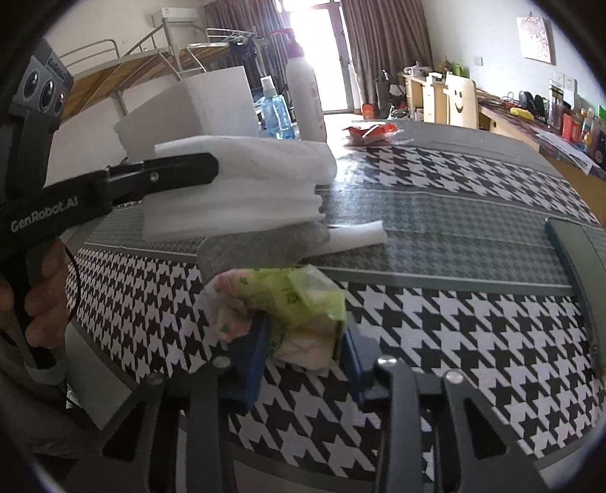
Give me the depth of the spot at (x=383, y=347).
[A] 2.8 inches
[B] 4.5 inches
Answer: B
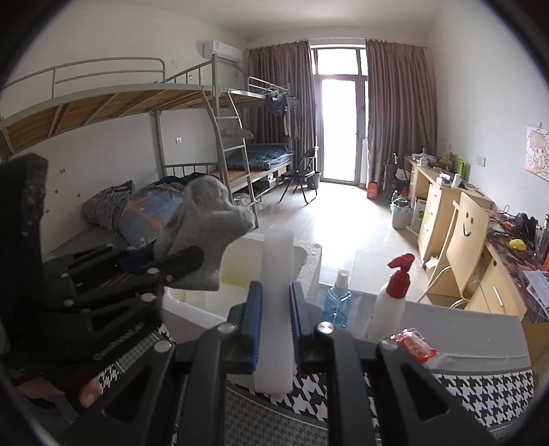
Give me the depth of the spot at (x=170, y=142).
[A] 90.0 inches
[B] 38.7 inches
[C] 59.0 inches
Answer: A
